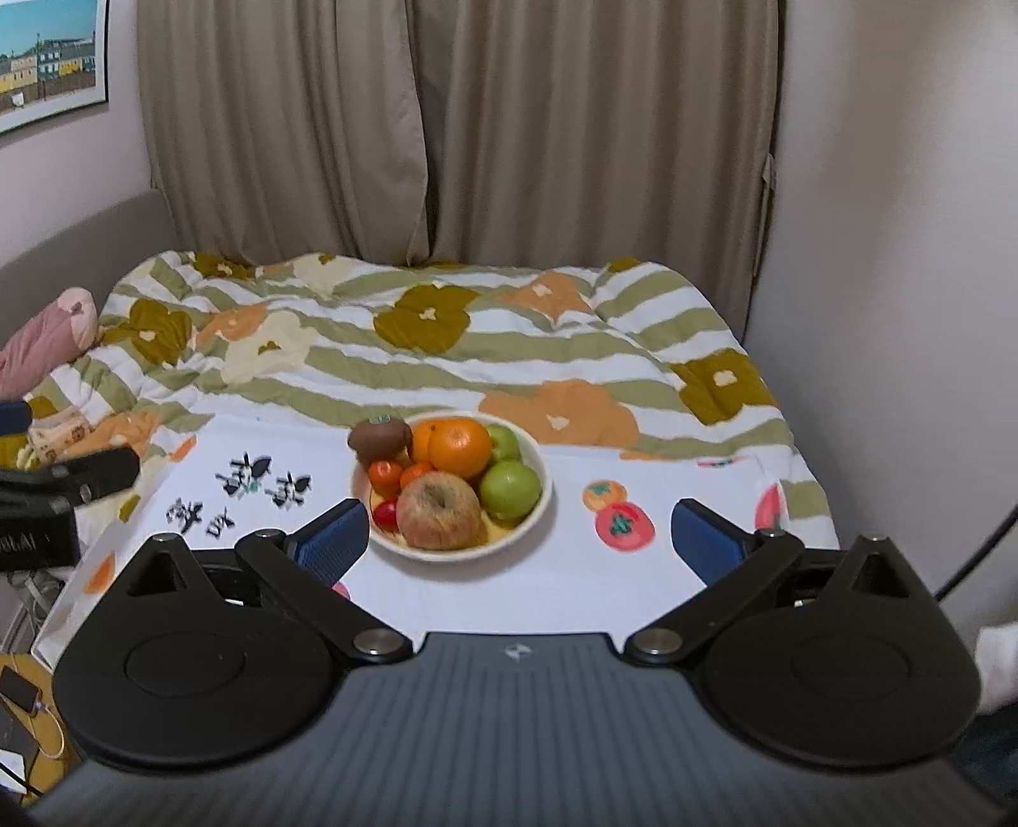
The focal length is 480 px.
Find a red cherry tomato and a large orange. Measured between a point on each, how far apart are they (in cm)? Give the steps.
Red cherry tomato: pixel (383, 512), depth ≈ 42.2 cm
Large orange: pixel (461, 443), depth ≈ 43.0 cm
Difference in the image plane ≈ 9.9 cm
Depth difference = 43.0 - 42.2 = 0.8 cm
Total distance = sqrt(difference in the image plane^2 + depth difference^2) = sqrt(9.9^2 + 0.8^2) = 9.9 cm
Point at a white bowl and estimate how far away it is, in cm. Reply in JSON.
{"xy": [521, 529], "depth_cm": 40.0}
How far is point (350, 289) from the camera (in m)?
1.30
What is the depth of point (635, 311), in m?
1.17
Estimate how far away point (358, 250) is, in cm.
146.8
